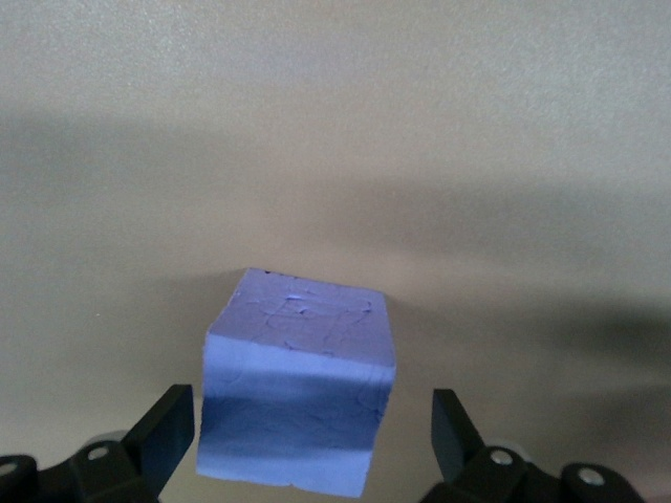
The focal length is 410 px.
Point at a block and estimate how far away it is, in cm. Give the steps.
Position in the image: (299, 361)
Edges: (203, 368), (388, 396)
Size in pixels = √((388 − 203)² + (396 − 368)²) = 187 px
True size ≈ 6.0 cm
Distance = focal length × true size ÷ size in pixels = 410 × 6.0 ÷ 187 = 13.2 cm
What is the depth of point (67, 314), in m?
0.19
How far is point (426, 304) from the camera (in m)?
0.19
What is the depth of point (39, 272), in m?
0.18
